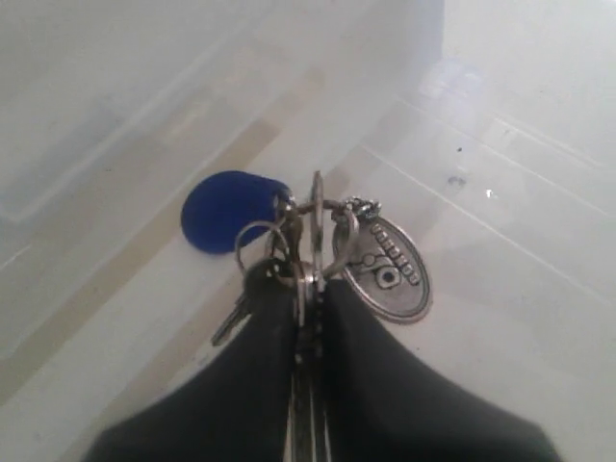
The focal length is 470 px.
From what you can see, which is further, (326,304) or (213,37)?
(213,37)

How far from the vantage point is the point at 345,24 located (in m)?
0.329

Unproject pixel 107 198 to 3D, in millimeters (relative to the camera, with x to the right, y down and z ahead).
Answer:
(-125, -7, 301)

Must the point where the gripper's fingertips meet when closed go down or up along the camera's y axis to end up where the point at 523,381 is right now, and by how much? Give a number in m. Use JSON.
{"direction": "down", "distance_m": 0.041}

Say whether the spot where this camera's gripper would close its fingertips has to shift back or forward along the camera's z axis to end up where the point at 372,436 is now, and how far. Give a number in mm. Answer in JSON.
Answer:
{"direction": "back", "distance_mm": 67}

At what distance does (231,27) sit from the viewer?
0.352 metres

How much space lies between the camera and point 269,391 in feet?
0.224

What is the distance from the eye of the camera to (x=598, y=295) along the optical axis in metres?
0.211

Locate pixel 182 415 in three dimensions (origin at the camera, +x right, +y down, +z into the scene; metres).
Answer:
(-0.016, 0.026, 0.061)

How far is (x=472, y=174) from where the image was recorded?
253 mm

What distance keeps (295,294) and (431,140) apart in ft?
0.611

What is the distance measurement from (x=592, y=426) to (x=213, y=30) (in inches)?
12.96

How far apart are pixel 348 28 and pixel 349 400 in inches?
11.88

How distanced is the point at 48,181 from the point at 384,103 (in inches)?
8.93

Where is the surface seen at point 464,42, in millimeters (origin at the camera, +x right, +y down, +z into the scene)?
(99, -104, 299)

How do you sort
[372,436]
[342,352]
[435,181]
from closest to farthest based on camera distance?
[372,436] → [342,352] → [435,181]

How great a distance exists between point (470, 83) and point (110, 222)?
0.232 m

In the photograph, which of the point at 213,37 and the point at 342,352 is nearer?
the point at 342,352

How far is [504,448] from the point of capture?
4.9 centimetres

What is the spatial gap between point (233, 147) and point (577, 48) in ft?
0.693

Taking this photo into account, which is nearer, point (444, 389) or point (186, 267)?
point (444, 389)

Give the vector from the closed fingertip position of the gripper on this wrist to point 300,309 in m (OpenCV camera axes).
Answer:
(-0.003, -0.010, -0.018)

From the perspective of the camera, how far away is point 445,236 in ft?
0.787

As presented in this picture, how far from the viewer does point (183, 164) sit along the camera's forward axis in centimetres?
30.1

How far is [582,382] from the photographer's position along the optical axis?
196 mm

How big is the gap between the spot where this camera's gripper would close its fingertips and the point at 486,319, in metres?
0.127

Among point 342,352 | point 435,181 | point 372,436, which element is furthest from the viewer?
point 435,181
